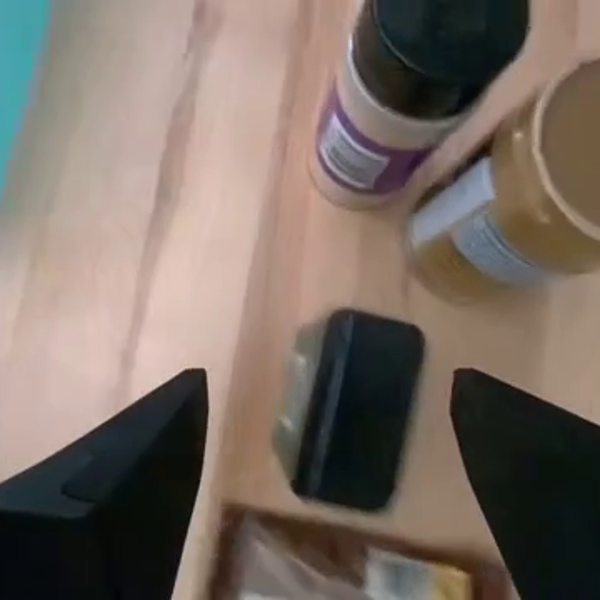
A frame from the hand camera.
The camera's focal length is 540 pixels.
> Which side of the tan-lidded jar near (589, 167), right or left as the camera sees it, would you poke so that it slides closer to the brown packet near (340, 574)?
Right
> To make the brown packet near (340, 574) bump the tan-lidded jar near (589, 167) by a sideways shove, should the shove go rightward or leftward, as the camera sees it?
Rightward
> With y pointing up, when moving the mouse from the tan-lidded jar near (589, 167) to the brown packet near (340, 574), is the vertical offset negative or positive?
Negative
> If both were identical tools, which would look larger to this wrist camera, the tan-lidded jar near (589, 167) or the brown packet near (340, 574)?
The tan-lidded jar
